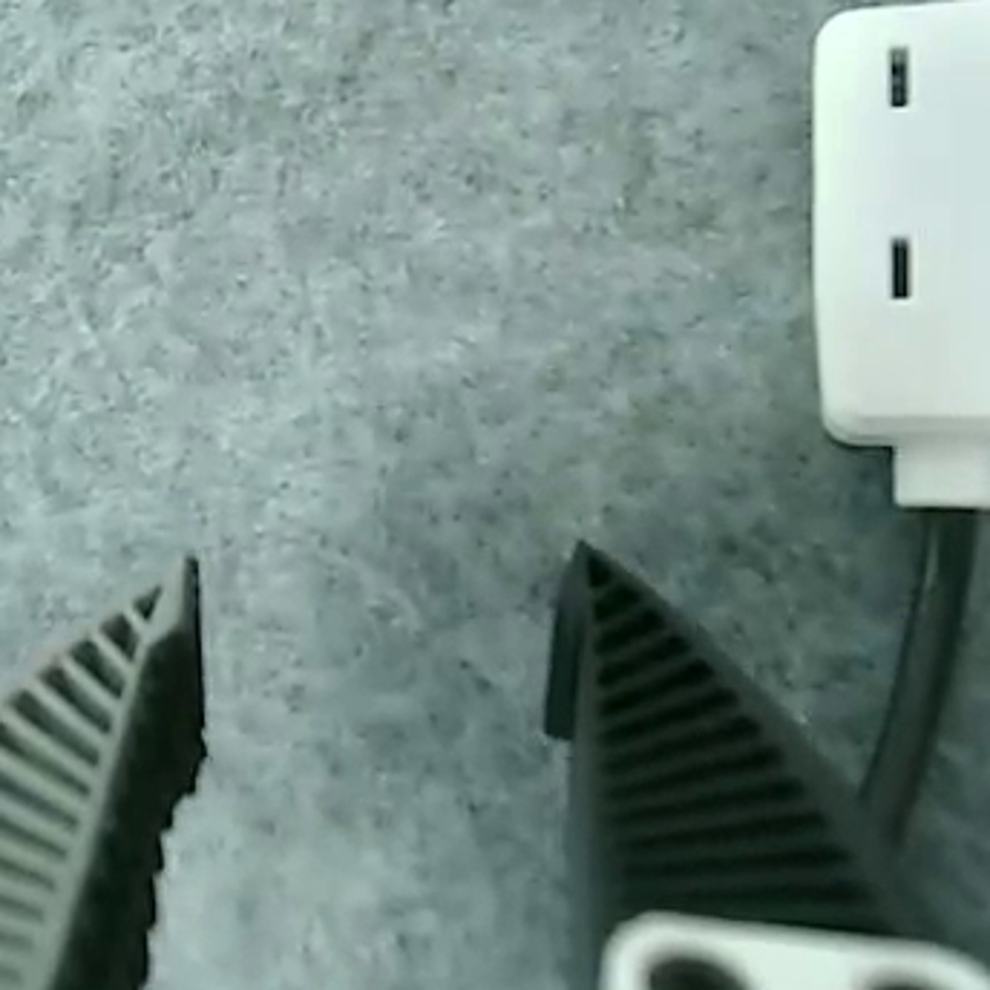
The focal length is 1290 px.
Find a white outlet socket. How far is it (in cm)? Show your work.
Position in the image: (956, 217)
Edge pixels: (962, 1), (962, 507)
Size in pixels = 507 - 1 = 506 px
Actual size ≈ 5.6 cm
Distance from the camera = focal length * actual size / size in pixels = 1290 * 5.6 / 506 = 14.3 cm
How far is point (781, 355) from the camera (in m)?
0.163
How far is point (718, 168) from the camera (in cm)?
17.3
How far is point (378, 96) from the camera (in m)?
0.190
